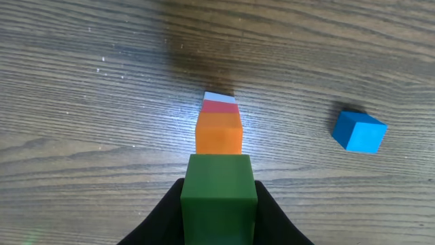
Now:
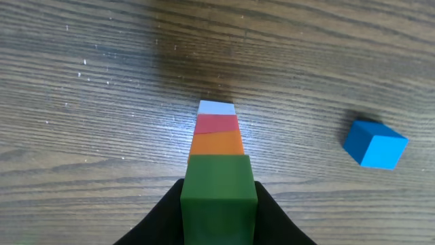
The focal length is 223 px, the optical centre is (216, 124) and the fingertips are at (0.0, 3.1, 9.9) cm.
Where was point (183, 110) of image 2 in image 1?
[188, 102]
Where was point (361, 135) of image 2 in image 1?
[348, 125]
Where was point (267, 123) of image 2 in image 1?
[263, 113]
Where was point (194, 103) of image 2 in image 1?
[198, 95]
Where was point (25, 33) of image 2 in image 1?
[53, 34]
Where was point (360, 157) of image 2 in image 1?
[346, 144]
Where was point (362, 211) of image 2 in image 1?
[352, 197]
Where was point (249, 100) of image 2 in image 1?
[247, 92]
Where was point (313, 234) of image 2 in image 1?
[308, 219]
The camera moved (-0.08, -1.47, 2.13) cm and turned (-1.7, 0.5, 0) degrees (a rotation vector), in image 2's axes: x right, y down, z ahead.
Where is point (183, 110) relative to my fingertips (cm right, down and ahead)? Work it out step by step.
In image 1: (188, 102)
Lens distortion: small
Corrected for the turn = (188, 102) rotated by (1.7, -0.5, 0) degrees = (186, 95)
Disparity in y = 95 − 110 = -15 px
Pixels from centre = 95 − 124 = -29 px
Depth = (focal length × move down − pixels from centre × move ahead) ÷ disparity = (223 × (-1.47) − (-29) × 2.13) ÷ (-15) = (-327.81 − (-61.77)) ÷ (-15) = -266.04 ÷ (-15) = 17.7 cm
Right of the camera = (x − centre x) × depth ÷ focal length = (183 − 216) × 17.7 ÷ 223 = -2.6 cm
Down from the camera = (y − centre y) × depth ÷ focal length = (110 − 124) × 17.7 ÷ 223 = -1.1 cm
Offset = (right, down, depth) − fingertips = (-2.6, -1.1, 17.7) − (0.0, 3.1, 9.9) = (-2.6, -4.2, 7.8) cm
Between the fingers? no
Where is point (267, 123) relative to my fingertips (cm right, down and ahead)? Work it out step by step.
In image 1: (263, 113)
Lens distortion: small
Corrected for the turn = (263, 113) rotated by (1.7, -0.5, 0) degrees = (261, 106)
Disparity in y = 106 − 123 = -17 px
Pixels from centre = 106 − 124 = -18 px
Depth = (focal length × move down − pixels from centre × move ahead) ÷ disparity = (223 × (-1.47) − (-18) × 2.13) ÷ (-17) = (-327.81 − (-38.34)) ÷ (-17) = -289.47 ÷ (-17) = 17.0 cm
Right of the camera = (x − centre x) × depth ÷ focal length = (267 − 216) × 17.0 ÷ 223 = 3.9 cm
Down from the camera = (y − centre y) × depth ÷ focal length = (123 − 124) × 17.0 ÷ 223 = -0.1 cm
Offset = (right, down, depth) − fingertips = (3.9, -0.1, 17.0) − (0.0, 3.1, 9.9) = (3.9, -3.2, 7.1) cm
Between the fingers? no
